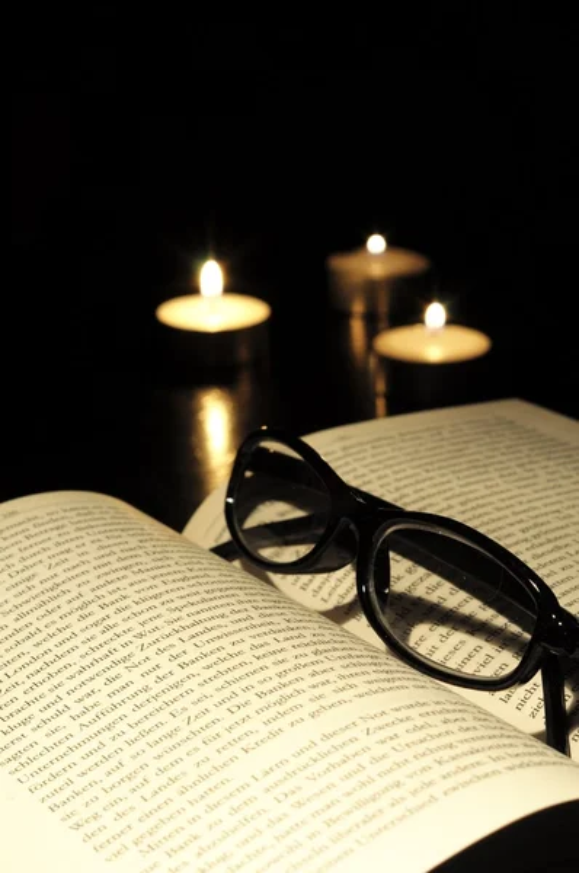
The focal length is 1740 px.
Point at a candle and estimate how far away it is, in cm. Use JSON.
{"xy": [217, 320], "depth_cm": 63.5}
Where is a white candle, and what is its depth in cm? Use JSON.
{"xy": [431, 341], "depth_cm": 60.6}
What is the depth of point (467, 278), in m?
0.722
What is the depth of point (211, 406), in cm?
59.0
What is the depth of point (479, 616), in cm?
45.3
